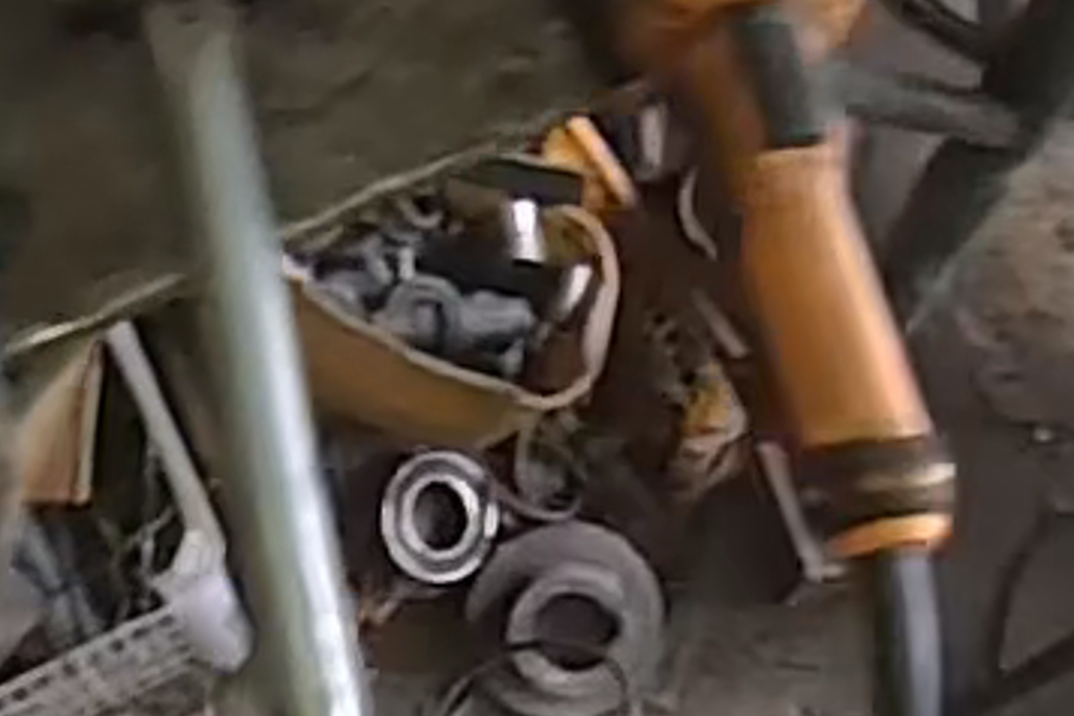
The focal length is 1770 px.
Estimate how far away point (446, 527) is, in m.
1.24
